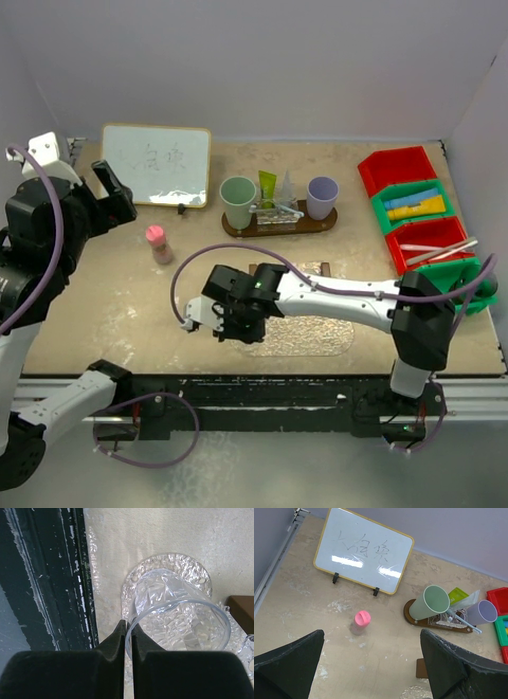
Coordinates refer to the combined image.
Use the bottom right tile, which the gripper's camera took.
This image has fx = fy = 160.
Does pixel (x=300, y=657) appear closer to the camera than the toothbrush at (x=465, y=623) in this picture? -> yes
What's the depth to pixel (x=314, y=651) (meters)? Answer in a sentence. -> The z-distance from the camera to pixel (x=314, y=651) is 0.124 meters.
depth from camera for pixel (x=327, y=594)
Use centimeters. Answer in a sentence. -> The range from the camera to pixel (x=327, y=594) is 54.8 centimeters.
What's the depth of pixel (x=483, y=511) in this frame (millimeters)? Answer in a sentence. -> Seen from the camera, pixel (x=483, y=511) lies at a depth of 543 millimeters.
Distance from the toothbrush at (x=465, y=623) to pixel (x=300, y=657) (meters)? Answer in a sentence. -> Measured in 3D, the distance from pixel (x=300, y=657) to the toothbrush at (x=465, y=623) is 0.521 meters.
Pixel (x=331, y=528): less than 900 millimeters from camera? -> yes
